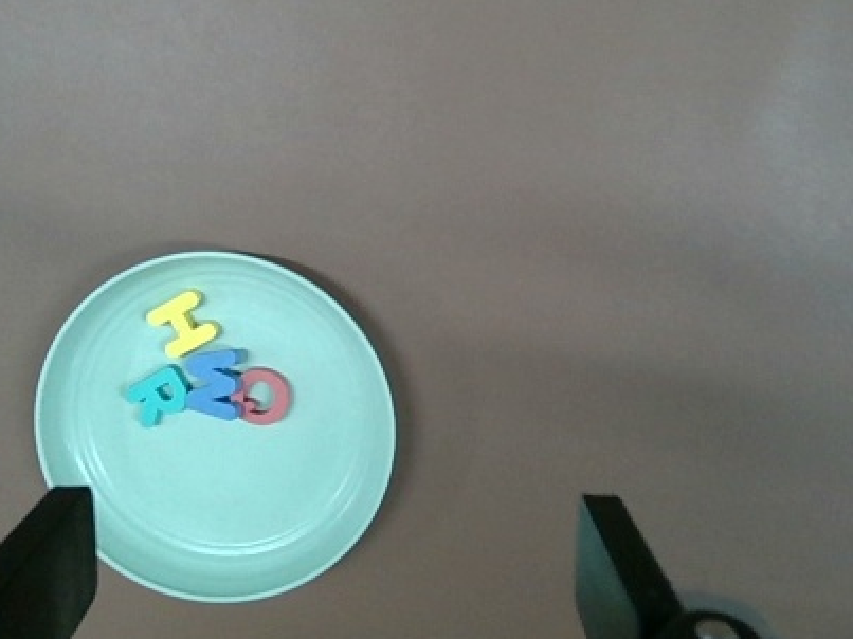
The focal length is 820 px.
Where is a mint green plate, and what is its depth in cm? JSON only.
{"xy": [216, 510], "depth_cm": 47.4}
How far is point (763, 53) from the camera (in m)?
0.44
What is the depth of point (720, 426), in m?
0.47
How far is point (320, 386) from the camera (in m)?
0.47
